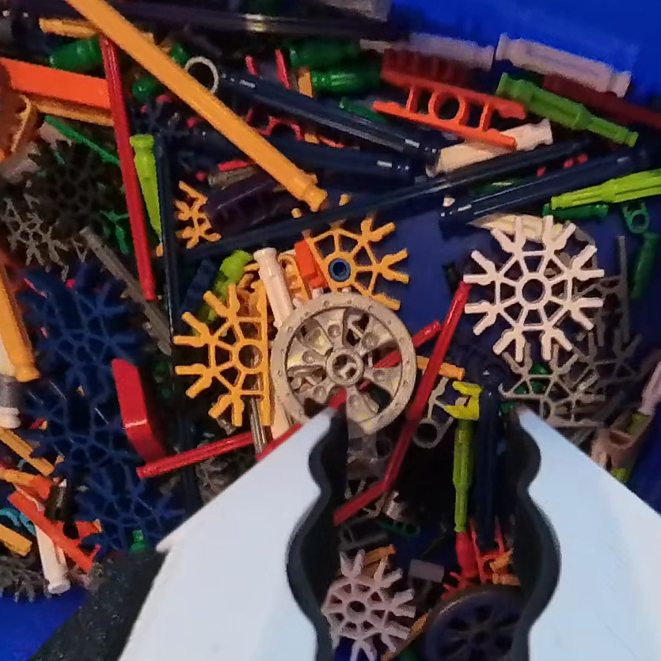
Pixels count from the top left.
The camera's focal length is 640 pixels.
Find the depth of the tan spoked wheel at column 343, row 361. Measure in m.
Somewhere near 0.181 m.
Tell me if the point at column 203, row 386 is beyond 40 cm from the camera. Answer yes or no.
no
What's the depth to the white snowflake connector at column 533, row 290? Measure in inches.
7.1 in.
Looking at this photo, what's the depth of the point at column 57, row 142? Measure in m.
About 0.189 m.
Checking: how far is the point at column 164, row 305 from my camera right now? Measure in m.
Close to 0.192 m.
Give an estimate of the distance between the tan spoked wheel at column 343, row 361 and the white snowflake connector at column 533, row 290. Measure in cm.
Just about 5.7 cm.
